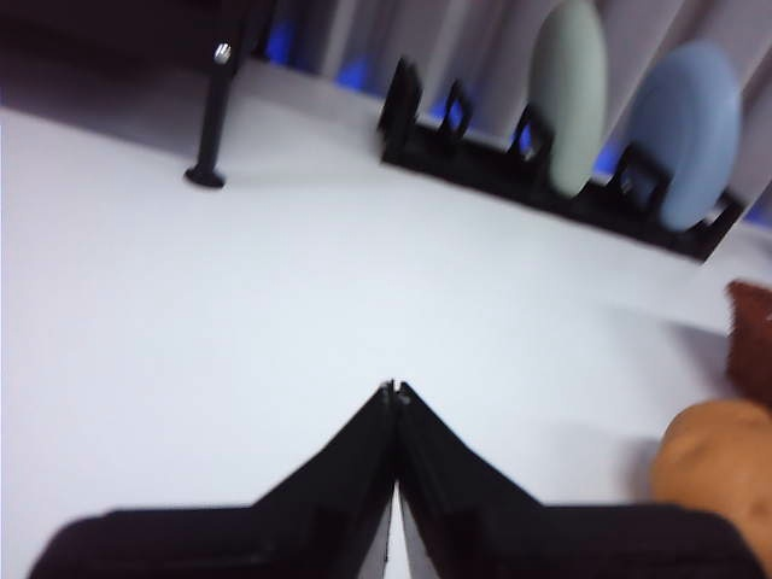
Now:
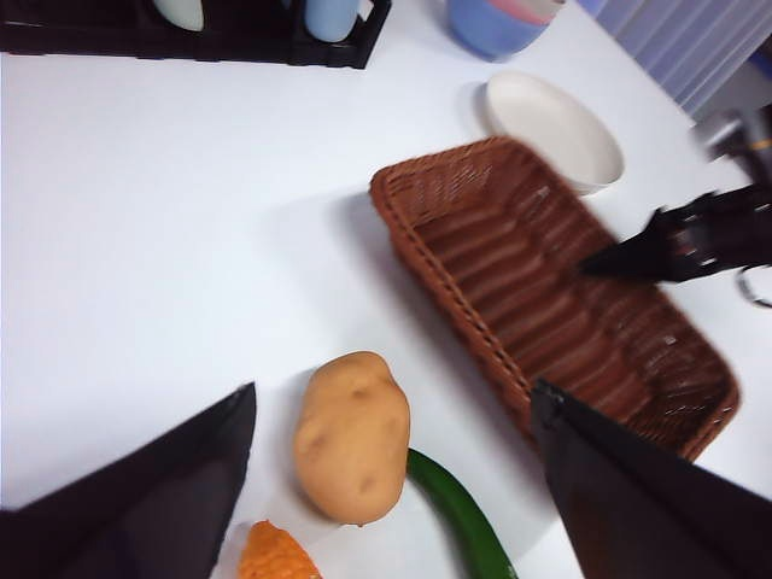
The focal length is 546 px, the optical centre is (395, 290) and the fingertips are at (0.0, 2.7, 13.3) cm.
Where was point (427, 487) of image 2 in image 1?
out of view
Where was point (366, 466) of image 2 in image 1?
[759, 488]
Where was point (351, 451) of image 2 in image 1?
[740, 466]
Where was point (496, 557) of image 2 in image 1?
out of view
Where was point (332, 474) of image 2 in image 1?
[714, 484]
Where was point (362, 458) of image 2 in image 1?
[755, 478]
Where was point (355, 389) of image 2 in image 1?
[741, 417]
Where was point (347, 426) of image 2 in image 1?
[735, 443]
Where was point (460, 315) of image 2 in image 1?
out of view
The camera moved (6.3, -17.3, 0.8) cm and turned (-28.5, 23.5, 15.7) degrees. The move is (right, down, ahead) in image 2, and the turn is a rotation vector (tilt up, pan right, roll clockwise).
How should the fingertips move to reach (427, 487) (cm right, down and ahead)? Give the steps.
Same point in image 1: out of view, so can't triangulate
Depth ≈ 35.0 cm
Right of the camera = (x - centre x) * depth / focal length = (427 - 395) * 35.0 / 546 = 2.1 cm
Down from the camera = (y - centre y) * depth / focal length = (487 - 290) * 35.0 / 546 = 12.6 cm
From the fingertips = (right, down, depth) - fingertips = (2.1, 12.6, 35.0) - (0.0, 2.7, 13.3) = (2.1, 9.9, 21.7) cm
Between the fingers? no
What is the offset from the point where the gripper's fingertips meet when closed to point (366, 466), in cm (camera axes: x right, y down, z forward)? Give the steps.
Same point in image 1: (759, 488)
Lens distortion: small
Corrected for the turn = (759, 488) rotated by (28.5, -23.5, -15.7) degrees = (487, 139)
Disparity in y = 139 - 466 = -327 px
Pixels from centre = 139 - 290 = -151 px
Depth = (focal length * move down - pixels from centre * move ahead) / disparity = (546 * (-17.3) - (-151) * 0.8) / (-327) = (-9445.8 - (-120.8)) / (-327) = -9325 / (-327) = 28.5 cm
Right of the camera = (x - centre x) * depth / focal length = (366 - 395) * 28.5 / 546 = -1.5 cm
Down from the camera = (y - centre y) * depth / focal length = (466 - 290) * 28.5 / 546 = 9.2 cm
From the fingertips = (right, down, depth) - fingertips = (-1.5, 9.2, 28.5) - (0.0, 2.7, 13.3) = (-1.5, 6.5, 15.2) cm
Between the fingers? no
